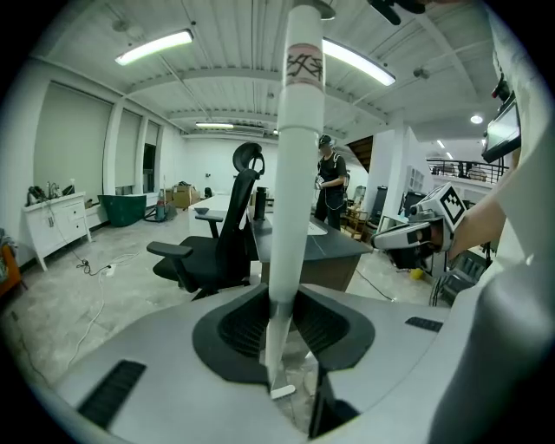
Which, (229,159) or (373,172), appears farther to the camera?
(229,159)

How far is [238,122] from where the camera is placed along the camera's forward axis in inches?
144.98

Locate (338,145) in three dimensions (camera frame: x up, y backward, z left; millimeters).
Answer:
(2673, -4026, -2134)

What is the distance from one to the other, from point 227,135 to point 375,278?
5.68 meters

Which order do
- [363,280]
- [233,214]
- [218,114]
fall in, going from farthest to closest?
[218,114], [363,280], [233,214]

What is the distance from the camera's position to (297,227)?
7.6 cm

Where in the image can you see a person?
[329, 187]

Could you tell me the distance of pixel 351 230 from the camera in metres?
2.84

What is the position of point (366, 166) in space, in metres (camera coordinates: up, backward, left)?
(1.804, -3.665, -2.902)

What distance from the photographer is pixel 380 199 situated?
2591 millimetres

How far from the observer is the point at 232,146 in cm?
448.4

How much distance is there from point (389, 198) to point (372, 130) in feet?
6.09

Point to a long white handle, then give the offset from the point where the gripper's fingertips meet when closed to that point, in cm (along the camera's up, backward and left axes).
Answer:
[295, 173], offset (7.9, 4.1, -0.1)

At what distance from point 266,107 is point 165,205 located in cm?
339.0

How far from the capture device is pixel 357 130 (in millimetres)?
2914

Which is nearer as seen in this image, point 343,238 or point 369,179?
point 343,238

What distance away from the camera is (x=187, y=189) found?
333.4 cm

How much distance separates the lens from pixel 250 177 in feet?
1.87

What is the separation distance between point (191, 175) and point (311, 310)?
5.82 m
